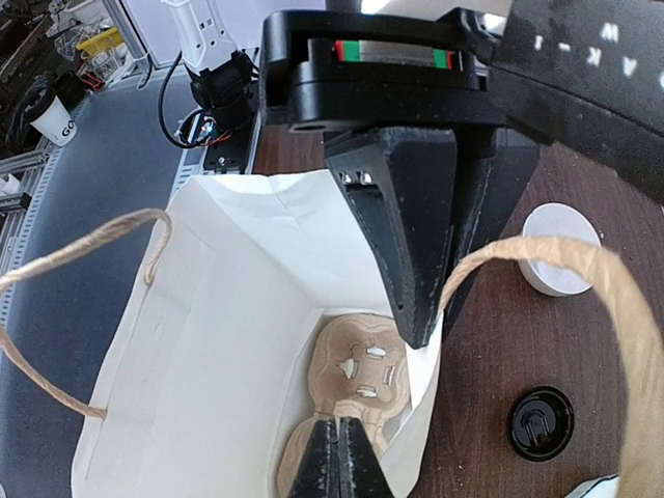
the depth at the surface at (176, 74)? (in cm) Depth: 61.9 centimetres.
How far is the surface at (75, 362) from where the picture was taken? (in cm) Estimated at 39.6 centimetres.
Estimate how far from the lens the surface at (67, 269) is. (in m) Approximately 0.455 metres.
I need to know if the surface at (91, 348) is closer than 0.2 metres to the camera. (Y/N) N
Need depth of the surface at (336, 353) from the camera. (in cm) Somewhere near 34.2 centimetres.
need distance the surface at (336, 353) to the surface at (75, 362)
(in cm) My estimate is 39.1 centimetres.
